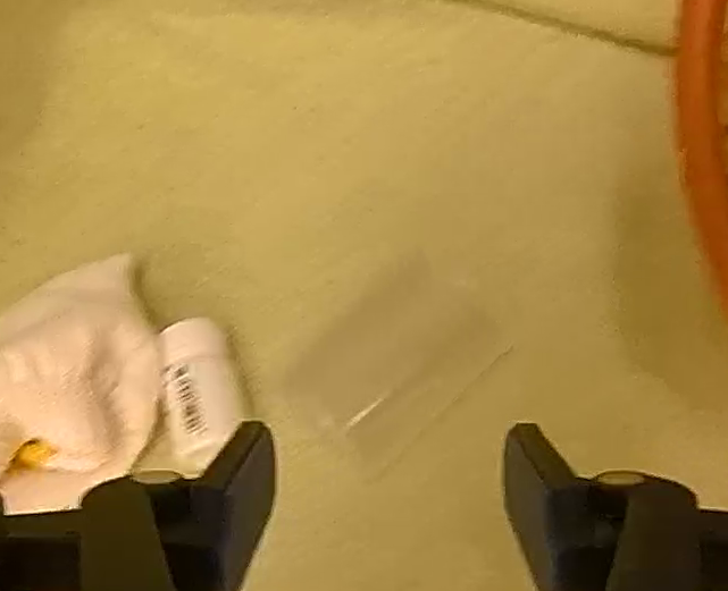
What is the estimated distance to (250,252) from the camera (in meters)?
0.28

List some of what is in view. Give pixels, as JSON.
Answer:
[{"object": "clear sleeve", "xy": [404, 362]}]

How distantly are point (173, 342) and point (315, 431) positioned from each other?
0.06m

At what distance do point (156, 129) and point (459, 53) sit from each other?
5.34 inches

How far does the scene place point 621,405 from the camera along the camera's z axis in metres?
0.26

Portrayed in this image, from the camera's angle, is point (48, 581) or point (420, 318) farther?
point (420, 318)

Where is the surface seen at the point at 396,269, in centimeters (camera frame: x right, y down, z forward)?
(1.3, -1.0, 27.8)

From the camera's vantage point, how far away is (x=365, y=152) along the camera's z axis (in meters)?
0.29

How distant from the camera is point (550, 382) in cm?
26.6

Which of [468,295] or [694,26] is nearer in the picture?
[694,26]

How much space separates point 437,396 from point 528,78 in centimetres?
14.4

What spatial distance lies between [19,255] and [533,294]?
207 millimetres

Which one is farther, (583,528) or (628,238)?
(628,238)

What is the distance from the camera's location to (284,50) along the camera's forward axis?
0.995 feet

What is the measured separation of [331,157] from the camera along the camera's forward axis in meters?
0.29

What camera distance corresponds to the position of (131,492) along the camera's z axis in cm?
9.5

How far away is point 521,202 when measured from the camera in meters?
0.28

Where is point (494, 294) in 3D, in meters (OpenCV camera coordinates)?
(0.050, 0.000, 0.275)
